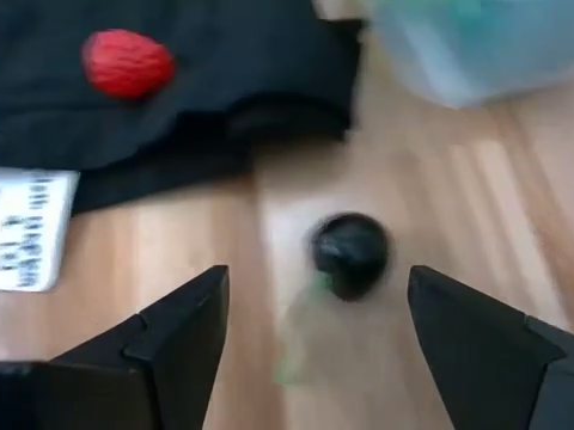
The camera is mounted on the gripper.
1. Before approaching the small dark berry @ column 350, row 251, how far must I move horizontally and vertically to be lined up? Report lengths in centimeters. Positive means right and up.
[+0.7, +0.9]
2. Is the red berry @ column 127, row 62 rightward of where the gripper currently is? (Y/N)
N
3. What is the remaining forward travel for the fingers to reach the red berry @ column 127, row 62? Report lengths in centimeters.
4.8
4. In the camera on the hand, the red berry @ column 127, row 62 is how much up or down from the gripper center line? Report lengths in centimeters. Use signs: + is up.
+6.1
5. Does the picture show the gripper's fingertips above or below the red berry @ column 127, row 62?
below
